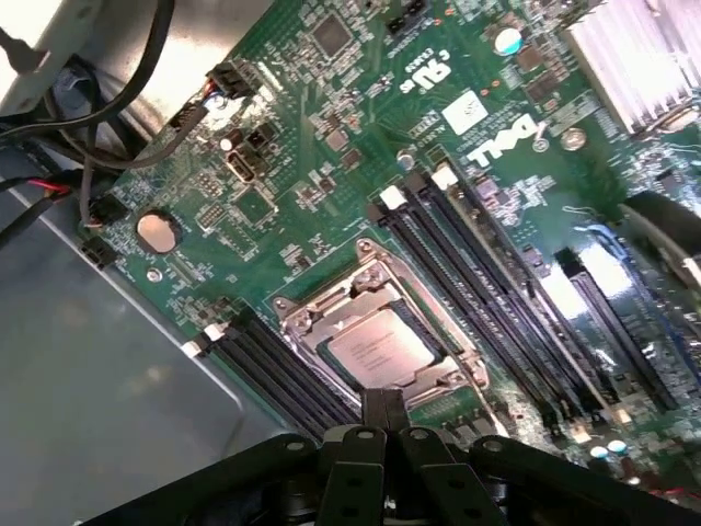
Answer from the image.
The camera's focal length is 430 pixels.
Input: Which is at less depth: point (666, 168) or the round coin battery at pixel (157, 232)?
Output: Point (666, 168) is the nearer one.
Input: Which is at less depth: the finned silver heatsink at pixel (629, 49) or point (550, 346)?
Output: The finned silver heatsink at pixel (629, 49) is the nearer one.
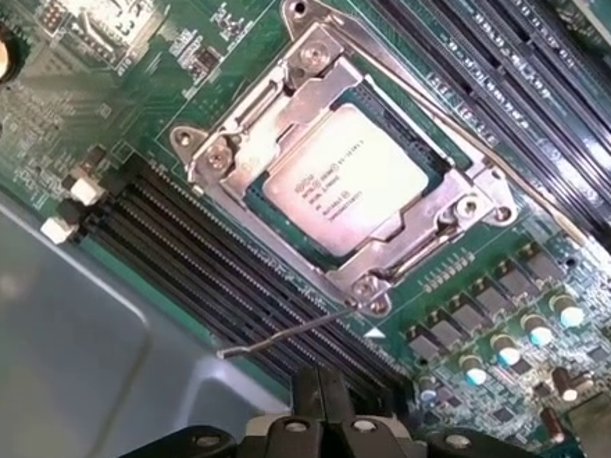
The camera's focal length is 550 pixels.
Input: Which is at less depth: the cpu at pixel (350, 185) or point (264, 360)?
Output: The cpu at pixel (350, 185) is the nearer one.
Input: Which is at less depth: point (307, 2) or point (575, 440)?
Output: Point (307, 2) is the nearer one.
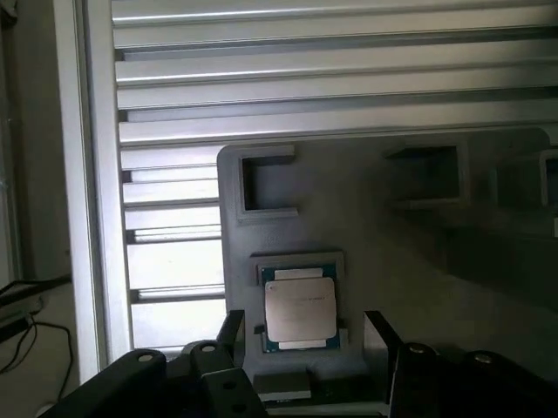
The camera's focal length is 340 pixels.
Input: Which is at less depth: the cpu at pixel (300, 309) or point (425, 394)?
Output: Point (425, 394) is the nearer one.
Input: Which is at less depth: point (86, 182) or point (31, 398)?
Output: Point (86, 182) is the nearer one.
